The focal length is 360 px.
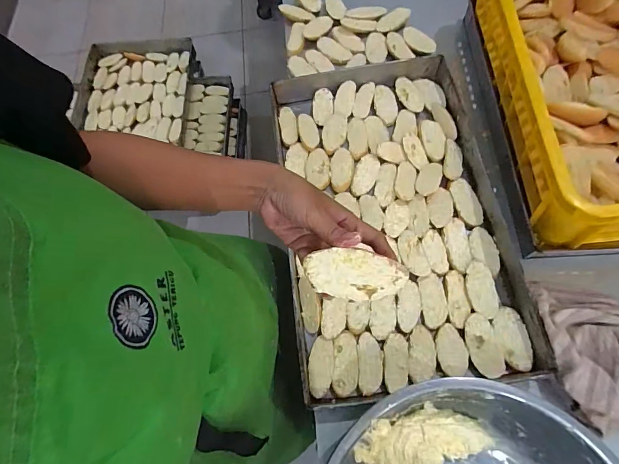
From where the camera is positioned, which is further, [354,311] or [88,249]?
[354,311]

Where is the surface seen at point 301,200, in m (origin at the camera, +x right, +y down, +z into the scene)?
(-0.007, -0.029, 0.329)

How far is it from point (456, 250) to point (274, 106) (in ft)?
1.538

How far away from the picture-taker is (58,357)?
0.156 m

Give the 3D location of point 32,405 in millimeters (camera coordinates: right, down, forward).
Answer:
(-105, 66, 141)

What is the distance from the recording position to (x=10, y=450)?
0.131 metres

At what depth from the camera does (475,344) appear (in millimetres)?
565

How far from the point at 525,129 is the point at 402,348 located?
0.402m

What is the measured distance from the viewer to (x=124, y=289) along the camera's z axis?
0.207m

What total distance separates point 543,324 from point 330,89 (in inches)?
22.96

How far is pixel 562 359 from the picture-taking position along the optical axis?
19.89 inches

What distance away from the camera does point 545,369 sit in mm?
518

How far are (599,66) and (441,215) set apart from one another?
0.376 metres

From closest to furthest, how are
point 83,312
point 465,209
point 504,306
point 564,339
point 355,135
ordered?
1. point 83,312
2. point 564,339
3. point 504,306
4. point 465,209
5. point 355,135

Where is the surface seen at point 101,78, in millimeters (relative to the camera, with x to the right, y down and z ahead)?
(-745, -553, 1325)

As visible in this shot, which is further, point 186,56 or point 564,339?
point 186,56

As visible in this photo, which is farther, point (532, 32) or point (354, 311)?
point (532, 32)

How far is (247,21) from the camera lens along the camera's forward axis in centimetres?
179.4

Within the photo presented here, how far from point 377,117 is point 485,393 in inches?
21.27

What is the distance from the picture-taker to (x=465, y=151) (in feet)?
2.193

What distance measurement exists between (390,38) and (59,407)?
88.4 cm

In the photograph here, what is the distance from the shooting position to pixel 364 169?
0.700m

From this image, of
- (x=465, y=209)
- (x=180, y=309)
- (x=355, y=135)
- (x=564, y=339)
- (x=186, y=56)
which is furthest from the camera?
(x=186, y=56)
